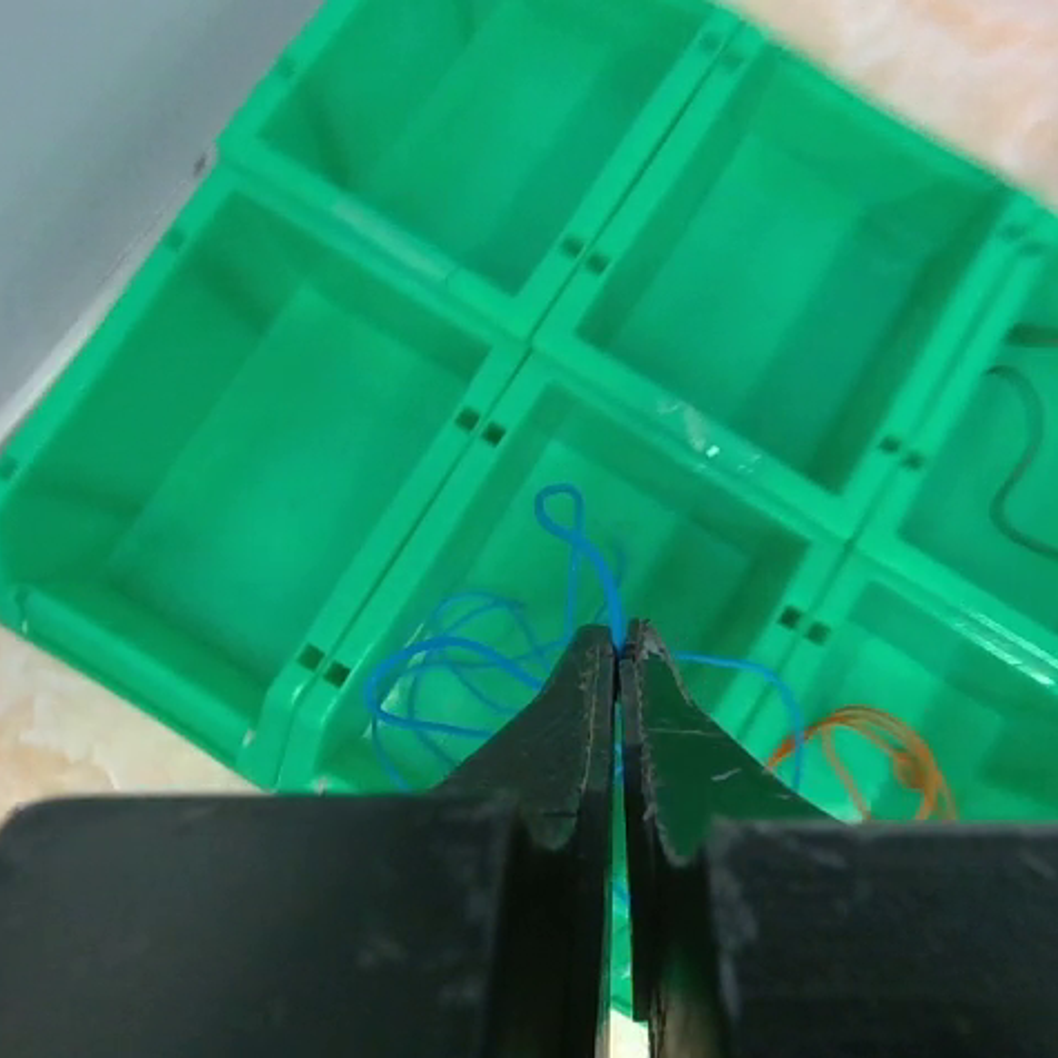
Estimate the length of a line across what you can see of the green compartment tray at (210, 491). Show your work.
True size ~ 12.0 cm
Opposite edges: (64, 372), (387, 562)
Apparent size = sqrt((387 - 64)**2 + (562 - 372)**2) = 375 px
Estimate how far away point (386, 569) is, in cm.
27.1
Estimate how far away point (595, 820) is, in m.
0.07
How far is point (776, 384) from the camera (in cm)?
36.1
